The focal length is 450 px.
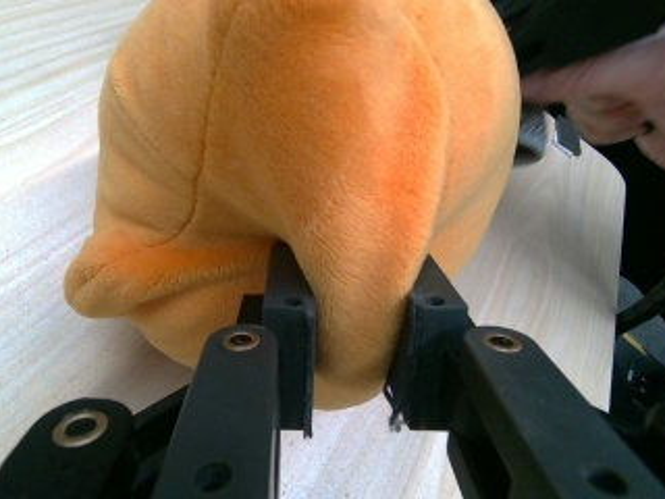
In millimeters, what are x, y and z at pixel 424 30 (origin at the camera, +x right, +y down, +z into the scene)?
(15, -37, 76)

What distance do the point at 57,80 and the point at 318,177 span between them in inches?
6.84

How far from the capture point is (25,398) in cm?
12.2

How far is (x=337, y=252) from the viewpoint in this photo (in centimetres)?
8.0

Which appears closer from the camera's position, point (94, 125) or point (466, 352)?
point (466, 352)

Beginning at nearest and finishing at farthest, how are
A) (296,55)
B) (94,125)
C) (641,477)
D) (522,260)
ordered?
(641,477)
(296,55)
(94,125)
(522,260)

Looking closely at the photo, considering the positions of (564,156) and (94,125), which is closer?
(94,125)

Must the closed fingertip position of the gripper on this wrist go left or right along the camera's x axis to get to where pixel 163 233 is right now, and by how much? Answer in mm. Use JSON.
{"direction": "left", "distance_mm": 40}

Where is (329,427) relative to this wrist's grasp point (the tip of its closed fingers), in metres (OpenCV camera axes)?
(-0.004, 0.054, 0.043)

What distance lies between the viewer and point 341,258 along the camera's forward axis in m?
0.080

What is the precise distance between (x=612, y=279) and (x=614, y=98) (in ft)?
0.433

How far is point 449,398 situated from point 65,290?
91 mm

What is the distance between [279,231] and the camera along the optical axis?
3.43 inches

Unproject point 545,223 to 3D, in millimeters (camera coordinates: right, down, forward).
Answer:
(135, -17, 294)

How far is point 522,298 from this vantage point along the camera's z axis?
24.2 centimetres

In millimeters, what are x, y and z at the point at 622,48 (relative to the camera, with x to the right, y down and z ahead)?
(112, -77, 180)

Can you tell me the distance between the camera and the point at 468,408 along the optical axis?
74mm

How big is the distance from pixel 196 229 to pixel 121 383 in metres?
0.071

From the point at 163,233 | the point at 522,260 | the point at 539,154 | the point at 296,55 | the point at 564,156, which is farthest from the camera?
the point at 564,156

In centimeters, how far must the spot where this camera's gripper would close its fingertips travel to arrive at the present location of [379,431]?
7.8

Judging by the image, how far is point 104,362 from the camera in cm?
13.6

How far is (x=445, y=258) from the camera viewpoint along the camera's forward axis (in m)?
0.119

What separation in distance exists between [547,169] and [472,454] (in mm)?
312

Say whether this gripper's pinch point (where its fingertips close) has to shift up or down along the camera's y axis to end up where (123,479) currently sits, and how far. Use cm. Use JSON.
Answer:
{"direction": "down", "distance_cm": 2.1}

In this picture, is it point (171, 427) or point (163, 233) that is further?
point (163, 233)

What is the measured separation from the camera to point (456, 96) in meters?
0.081

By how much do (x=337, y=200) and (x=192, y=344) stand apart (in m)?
0.054
